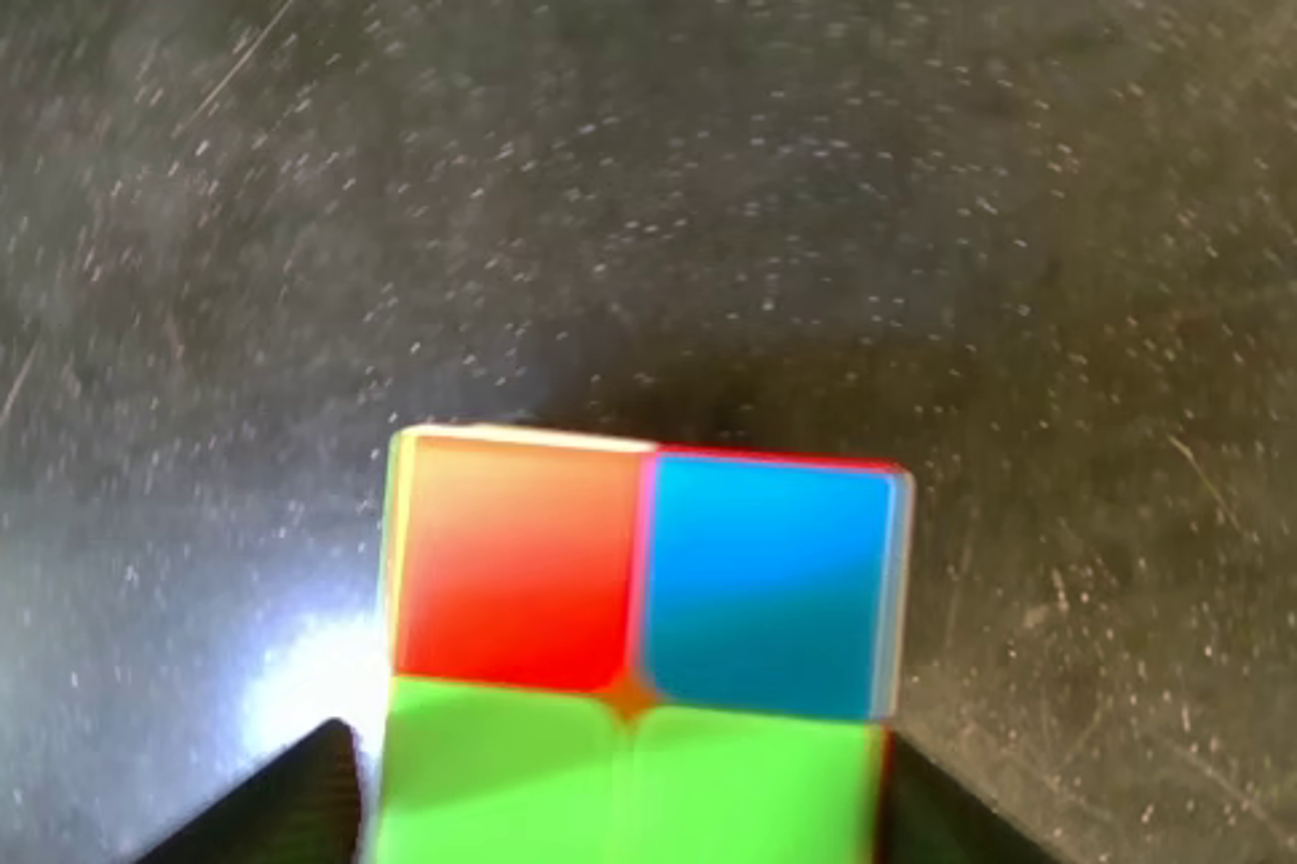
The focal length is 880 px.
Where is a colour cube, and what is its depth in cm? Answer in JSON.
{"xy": [645, 592], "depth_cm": 8.2}
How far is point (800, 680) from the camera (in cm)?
8.1
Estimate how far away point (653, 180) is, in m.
0.13
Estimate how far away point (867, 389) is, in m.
0.13
